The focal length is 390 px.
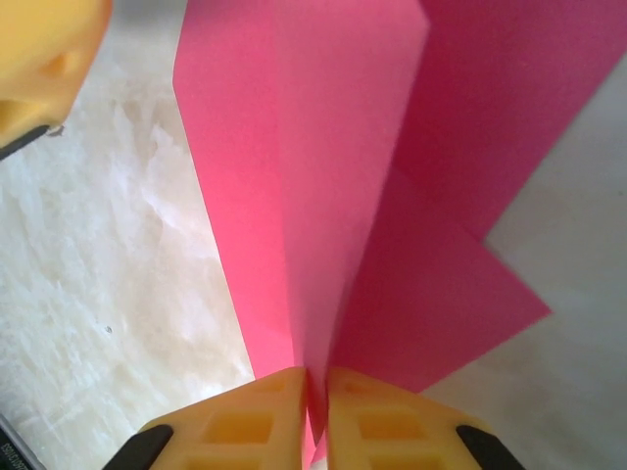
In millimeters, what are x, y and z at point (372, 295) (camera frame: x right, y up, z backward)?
(14, -13, -90)

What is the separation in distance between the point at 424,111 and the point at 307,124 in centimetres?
2.8

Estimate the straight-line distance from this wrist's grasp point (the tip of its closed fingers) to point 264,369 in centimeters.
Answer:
3.2

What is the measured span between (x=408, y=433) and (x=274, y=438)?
0.026 m

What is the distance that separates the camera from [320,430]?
0.312ft

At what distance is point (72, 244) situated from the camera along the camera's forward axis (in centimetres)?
17.4

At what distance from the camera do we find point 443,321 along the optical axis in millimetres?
82

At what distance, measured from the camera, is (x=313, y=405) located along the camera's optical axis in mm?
96

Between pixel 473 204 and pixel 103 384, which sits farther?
pixel 103 384

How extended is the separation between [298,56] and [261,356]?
0.280 ft

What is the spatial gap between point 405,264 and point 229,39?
70mm

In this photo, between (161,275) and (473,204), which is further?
(161,275)

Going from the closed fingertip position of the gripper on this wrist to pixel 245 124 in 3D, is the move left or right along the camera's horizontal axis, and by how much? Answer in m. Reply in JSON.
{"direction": "left", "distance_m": 0.018}

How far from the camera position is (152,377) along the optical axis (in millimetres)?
162

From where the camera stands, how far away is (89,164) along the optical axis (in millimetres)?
149

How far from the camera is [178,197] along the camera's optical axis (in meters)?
0.123

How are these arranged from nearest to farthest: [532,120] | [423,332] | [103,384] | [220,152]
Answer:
[532,120] → [423,332] → [220,152] → [103,384]

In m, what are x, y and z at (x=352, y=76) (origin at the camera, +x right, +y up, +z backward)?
(0.008, 0.034, -0.081)

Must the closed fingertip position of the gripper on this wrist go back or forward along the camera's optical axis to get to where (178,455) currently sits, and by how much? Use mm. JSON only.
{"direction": "back", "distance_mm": 38}

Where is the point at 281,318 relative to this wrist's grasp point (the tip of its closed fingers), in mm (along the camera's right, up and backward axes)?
(-10, 13, -16)

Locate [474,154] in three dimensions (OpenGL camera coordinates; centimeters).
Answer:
(3.0, 1.6, -7.0)

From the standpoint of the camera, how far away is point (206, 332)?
0.133 m

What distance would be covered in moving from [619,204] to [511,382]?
39 millimetres

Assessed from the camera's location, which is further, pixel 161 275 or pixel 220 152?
pixel 161 275

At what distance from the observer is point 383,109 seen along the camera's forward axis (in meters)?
0.078

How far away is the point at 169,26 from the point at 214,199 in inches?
1.95

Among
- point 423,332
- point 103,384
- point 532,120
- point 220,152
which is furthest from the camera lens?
point 103,384
